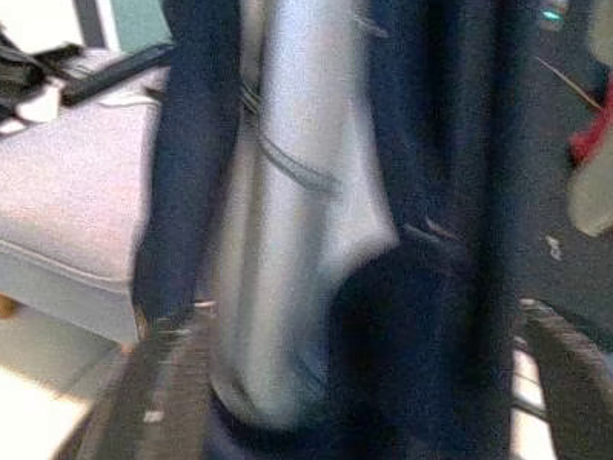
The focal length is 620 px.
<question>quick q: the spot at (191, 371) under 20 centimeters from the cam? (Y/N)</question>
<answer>Y</answer>
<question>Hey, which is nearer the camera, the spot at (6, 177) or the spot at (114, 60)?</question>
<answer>spot at (6, 177)</answer>
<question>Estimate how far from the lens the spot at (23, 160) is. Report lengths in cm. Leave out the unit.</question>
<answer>91.9</answer>
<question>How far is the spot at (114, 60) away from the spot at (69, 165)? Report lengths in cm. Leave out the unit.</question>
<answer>25.8</answer>
